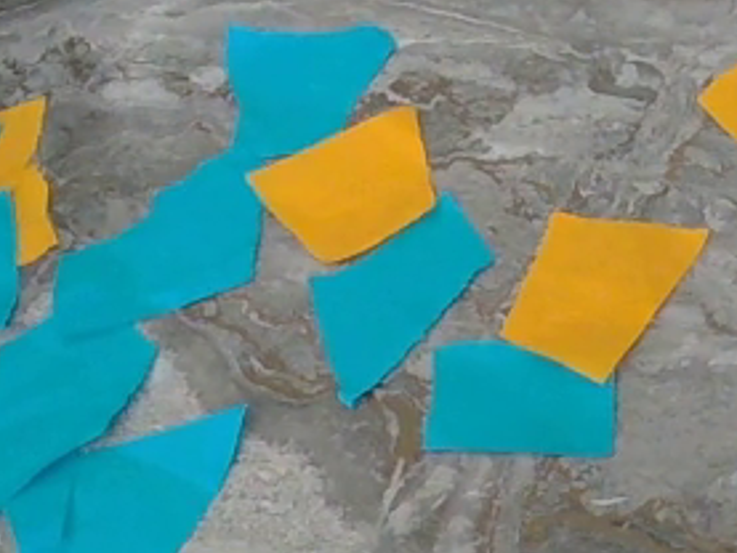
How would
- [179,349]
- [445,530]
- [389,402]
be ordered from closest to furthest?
[445,530]
[389,402]
[179,349]

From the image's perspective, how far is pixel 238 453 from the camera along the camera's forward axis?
33.1cm

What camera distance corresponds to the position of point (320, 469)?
0.319 m

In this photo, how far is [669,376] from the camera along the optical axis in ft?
1.001

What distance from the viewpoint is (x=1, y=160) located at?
1.440 ft

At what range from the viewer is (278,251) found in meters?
0.372

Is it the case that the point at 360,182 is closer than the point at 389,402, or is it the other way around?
the point at 389,402

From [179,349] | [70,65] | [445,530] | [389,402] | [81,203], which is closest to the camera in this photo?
[445,530]

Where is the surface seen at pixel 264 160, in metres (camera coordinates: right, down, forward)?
(-0.039, -0.043, 0.397)

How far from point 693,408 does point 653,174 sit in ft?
0.287

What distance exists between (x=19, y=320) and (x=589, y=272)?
0.208m

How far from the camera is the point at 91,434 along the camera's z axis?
0.346 m

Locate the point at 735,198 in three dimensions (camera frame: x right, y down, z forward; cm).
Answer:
(11.8, -2.5, 33.3)

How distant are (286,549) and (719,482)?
0.419 feet

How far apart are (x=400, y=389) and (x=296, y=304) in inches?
2.07

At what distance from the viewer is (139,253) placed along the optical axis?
1.277 feet

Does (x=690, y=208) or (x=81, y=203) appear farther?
(x=81, y=203)

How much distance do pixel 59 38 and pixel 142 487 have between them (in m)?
0.232

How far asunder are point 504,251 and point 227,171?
0.116 meters

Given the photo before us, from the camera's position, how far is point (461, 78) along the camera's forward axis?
394mm

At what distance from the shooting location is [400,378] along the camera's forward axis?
0.330 metres

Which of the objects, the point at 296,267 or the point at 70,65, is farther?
the point at 70,65

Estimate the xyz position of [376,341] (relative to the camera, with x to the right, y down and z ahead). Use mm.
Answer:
(3, 22, 338)
